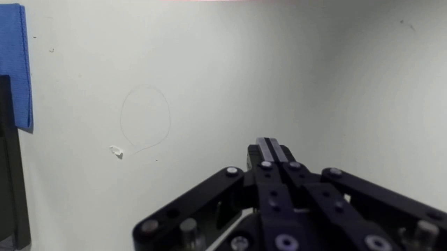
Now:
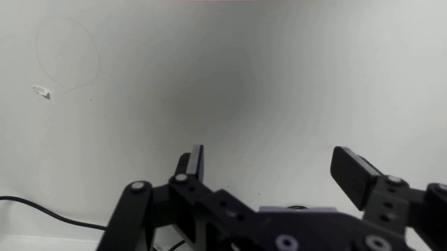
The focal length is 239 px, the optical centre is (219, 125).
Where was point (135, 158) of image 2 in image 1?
hidden
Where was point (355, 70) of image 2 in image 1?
out of view
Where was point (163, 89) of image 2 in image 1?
[226, 151]
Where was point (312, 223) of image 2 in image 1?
on the gripper
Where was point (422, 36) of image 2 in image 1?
out of view
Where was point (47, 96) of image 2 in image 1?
[120, 156]
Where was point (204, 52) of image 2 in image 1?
[270, 113]
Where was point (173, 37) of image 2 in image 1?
[239, 99]
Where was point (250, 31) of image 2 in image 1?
[319, 92]
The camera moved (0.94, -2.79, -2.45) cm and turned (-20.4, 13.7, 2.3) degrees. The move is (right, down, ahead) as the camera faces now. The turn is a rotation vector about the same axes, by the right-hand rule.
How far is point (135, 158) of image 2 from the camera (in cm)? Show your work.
Match in image 1: hidden, so can't triangulate
Depth by eye ≈ 39.8 cm
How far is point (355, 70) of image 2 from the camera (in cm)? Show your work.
Match in image 1: out of view, so can't triangulate
Depth by eye ≈ 31.9 cm
